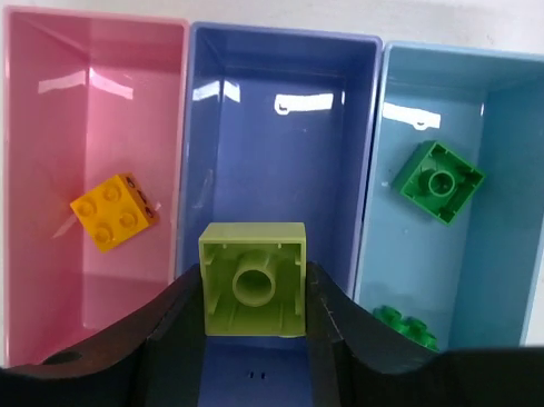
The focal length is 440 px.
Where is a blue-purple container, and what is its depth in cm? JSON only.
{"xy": [282, 113], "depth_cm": 23.9}
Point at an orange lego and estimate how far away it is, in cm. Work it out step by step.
Pixel: (114, 211)
Edges: (99, 185), (132, 237)
Apparent size = √((132 − 99)² + (237 − 185)²) = 62 px
Real size ≈ 3.2 cm
Depth = focal length × real size ÷ apparent size = 440 × 3.2 ÷ 62 = 22.7 cm
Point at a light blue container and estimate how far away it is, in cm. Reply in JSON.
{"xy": [493, 91], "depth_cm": 22.4}
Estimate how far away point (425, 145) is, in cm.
22.5
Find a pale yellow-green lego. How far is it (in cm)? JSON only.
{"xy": [253, 264], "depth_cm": 12.7}
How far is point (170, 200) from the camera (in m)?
0.248
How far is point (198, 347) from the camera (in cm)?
12.9
